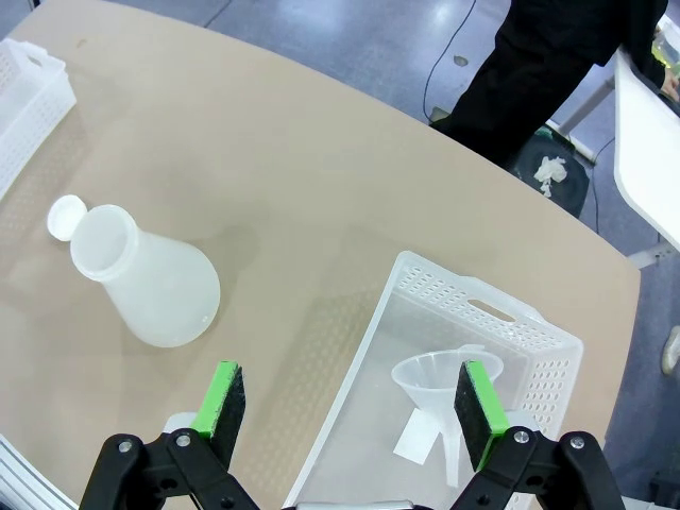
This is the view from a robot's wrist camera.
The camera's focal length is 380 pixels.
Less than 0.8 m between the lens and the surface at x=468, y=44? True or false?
false
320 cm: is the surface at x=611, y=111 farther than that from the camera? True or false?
false
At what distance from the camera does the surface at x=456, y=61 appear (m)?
about 1.703 m
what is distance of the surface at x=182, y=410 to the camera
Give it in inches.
about 13.1 in
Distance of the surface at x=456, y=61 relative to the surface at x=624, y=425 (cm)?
about 189.2 cm
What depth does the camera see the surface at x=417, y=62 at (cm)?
about 166.1 cm
